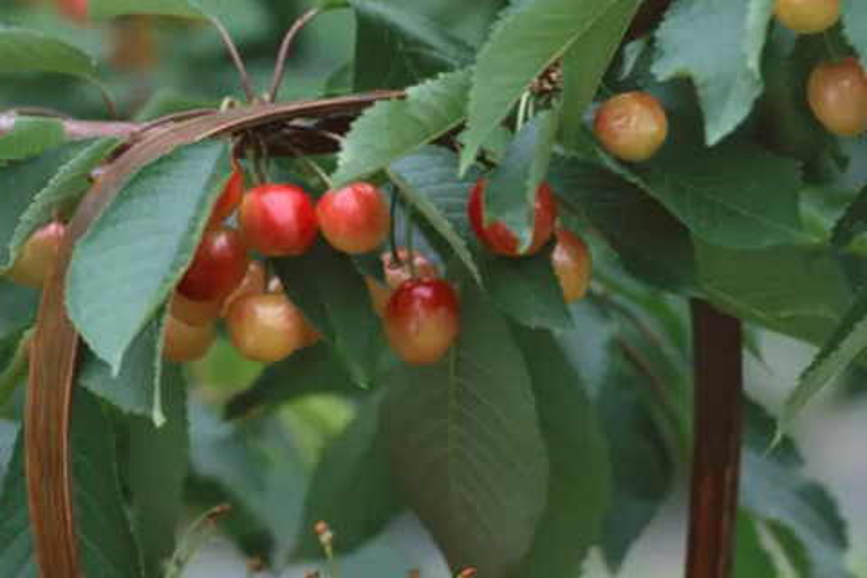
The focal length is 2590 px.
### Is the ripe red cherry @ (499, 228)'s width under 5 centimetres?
yes

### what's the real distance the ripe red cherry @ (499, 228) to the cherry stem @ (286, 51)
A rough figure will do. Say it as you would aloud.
nine centimetres

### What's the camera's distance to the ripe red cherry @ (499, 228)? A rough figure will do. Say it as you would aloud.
sixty-six centimetres

